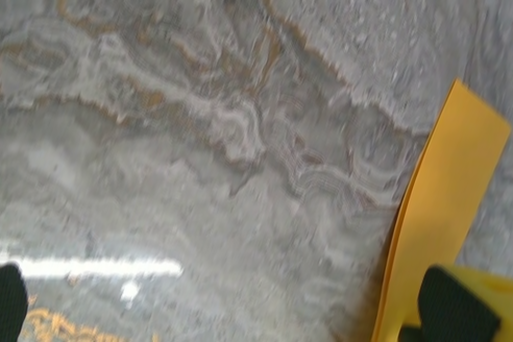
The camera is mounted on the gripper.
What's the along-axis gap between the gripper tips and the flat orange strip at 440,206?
14.0 cm.
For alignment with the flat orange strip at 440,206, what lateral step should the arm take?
13.6 cm right.
